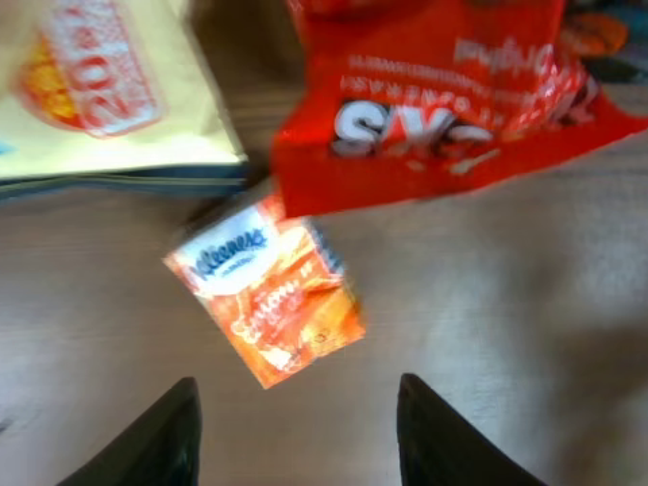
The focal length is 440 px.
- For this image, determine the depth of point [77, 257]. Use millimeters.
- Maybe 185 millimeters.
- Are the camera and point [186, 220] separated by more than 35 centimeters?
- nope
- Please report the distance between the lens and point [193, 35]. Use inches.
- The depth is 6.1 inches.
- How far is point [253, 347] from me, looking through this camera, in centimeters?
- 17.7 centimeters from the camera.
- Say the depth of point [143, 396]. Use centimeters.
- The camera is 21.9 centimeters from point [143, 396].
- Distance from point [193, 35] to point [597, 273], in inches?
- My estimate is 8.2 inches.
